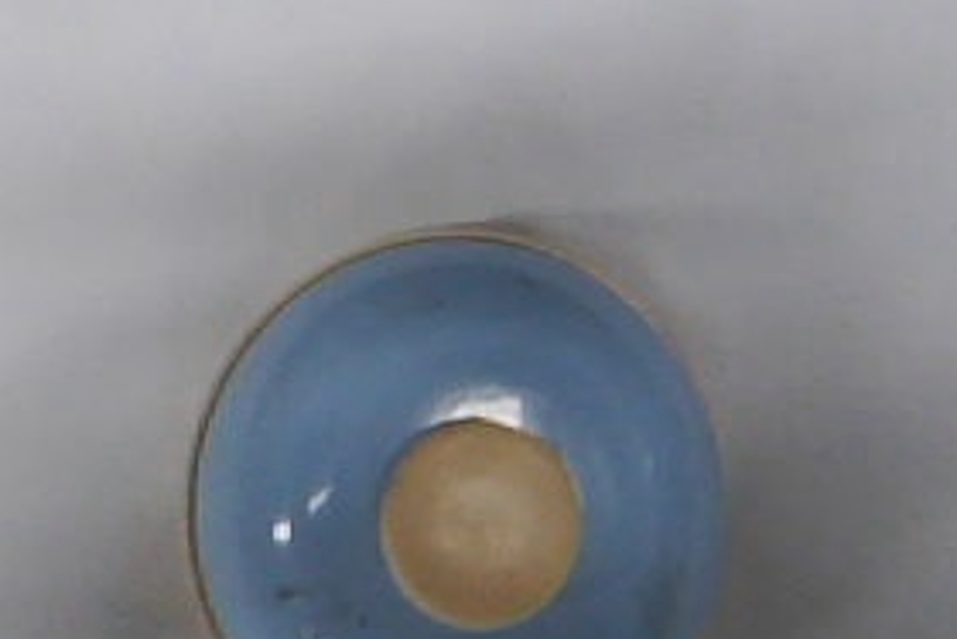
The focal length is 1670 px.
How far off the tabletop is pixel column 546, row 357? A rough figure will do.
Its height is 4 centimeters.
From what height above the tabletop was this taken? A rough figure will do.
The camera is at 21 centimeters.
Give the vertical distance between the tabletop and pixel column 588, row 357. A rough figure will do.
Its height is 3 centimeters.
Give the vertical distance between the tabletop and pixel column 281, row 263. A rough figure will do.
Its height is 0 centimeters.
